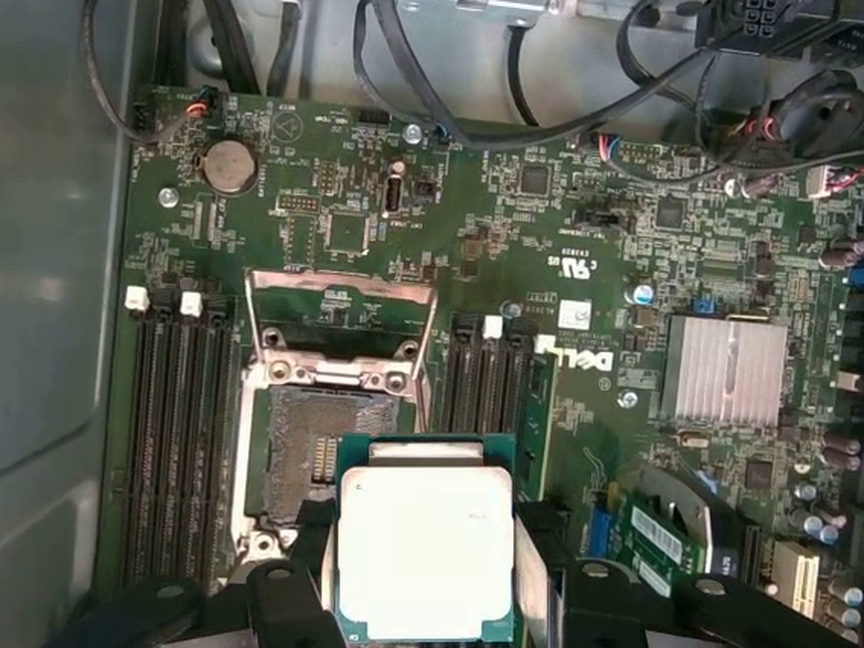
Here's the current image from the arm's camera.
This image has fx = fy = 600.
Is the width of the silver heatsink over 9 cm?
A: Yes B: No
B
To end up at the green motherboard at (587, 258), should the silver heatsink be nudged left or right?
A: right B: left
B
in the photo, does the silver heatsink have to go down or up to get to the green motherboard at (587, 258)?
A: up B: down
A
